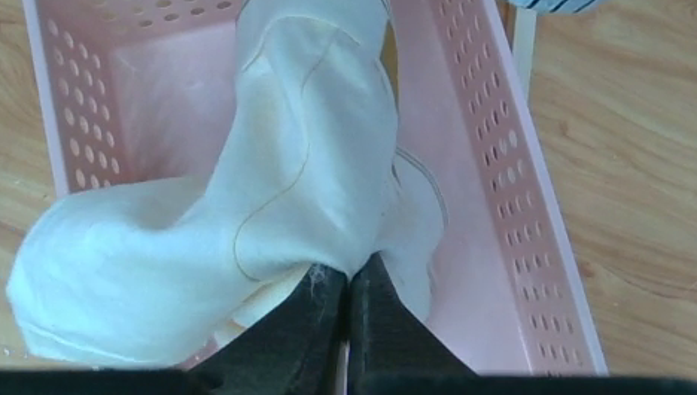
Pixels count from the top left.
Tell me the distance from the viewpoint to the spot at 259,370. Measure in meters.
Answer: 0.079 meters.
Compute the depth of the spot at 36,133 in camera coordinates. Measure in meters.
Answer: 0.368 meters.
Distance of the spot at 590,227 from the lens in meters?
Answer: 0.364 meters.
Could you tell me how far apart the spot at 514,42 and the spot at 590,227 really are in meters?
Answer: 0.115 meters.
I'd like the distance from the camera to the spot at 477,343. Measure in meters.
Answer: 0.350 meters.
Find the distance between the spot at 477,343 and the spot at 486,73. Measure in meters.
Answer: 0.146 meters.
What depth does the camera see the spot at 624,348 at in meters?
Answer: 0.355 meters.
